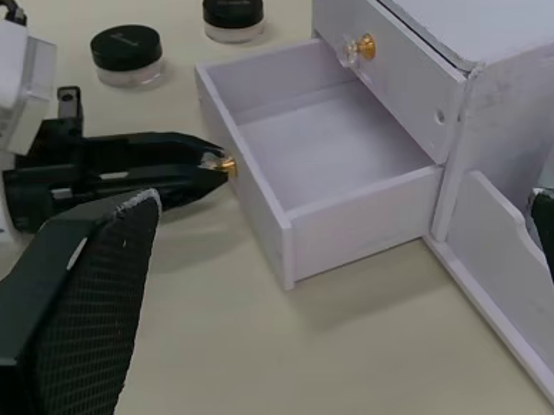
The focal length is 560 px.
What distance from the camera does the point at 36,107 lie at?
23.9cm

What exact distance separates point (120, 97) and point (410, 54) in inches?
9.20

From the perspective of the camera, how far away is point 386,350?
10.55 inches

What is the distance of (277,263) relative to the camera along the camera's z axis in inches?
11.29

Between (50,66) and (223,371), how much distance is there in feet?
0.518

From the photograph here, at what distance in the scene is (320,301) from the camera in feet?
0.940

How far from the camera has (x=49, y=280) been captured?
6.7 cm

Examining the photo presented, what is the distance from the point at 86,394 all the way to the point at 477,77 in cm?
20.0

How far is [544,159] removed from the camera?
0.895 ft

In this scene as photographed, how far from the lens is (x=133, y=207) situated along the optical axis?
3.51 inches

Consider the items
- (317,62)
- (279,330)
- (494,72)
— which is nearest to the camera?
(494,72)

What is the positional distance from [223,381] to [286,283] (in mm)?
56

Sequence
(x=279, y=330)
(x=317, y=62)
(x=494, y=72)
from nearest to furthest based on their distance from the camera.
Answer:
(x=494, y=72)
(x=279, y=330)
(x=317, y=62)

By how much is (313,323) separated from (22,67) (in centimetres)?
17.5

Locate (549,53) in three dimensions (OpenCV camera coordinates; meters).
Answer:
(0.116, -0.066, 0.229)

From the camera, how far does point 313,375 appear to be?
0.850 feet

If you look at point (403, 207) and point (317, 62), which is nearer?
point (403, 207)

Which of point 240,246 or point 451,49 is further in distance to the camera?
point 240,246

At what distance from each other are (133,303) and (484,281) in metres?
0.218

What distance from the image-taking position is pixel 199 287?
0.960 ft

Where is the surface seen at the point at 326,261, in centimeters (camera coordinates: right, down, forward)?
(2.5, 2.7, 28.8)

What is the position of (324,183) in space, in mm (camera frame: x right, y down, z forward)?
(29, -15, 332)
